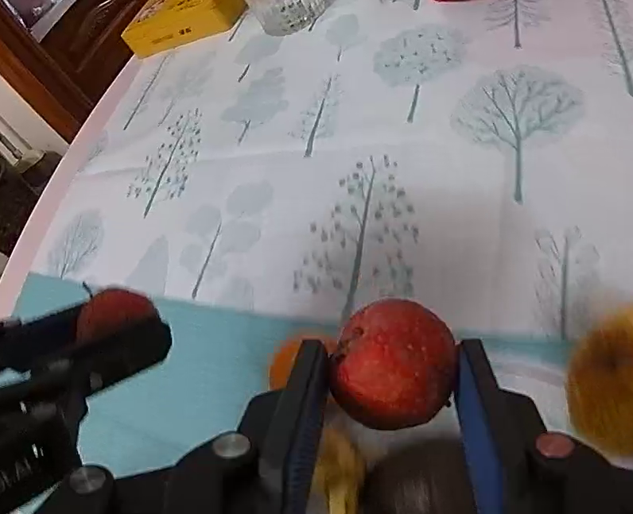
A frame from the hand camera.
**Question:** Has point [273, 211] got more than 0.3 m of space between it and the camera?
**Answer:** Yes

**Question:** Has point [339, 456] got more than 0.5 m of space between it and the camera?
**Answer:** No

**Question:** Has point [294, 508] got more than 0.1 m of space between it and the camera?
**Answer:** No

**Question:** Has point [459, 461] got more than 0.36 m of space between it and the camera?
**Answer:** No

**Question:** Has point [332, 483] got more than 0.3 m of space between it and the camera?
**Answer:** No

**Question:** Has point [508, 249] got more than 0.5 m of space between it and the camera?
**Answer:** No

